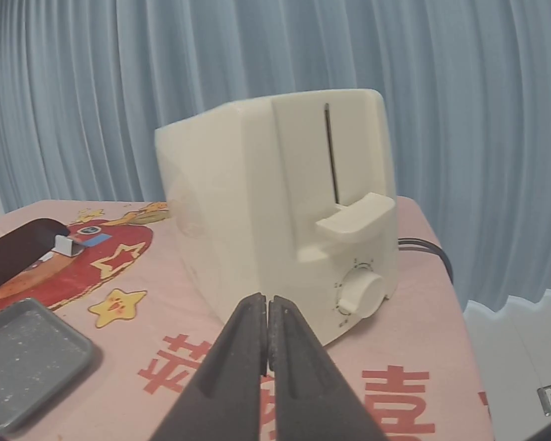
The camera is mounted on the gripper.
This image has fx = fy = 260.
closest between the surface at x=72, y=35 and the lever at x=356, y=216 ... the lever at x=356, y=216
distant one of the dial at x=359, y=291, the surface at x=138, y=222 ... the surface at x=138, y=222
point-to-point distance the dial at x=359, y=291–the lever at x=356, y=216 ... 4.6 cm
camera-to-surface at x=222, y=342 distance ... 7.1 cm
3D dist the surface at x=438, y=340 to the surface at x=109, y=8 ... 160.5 cm
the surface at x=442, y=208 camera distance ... 85.8 cm
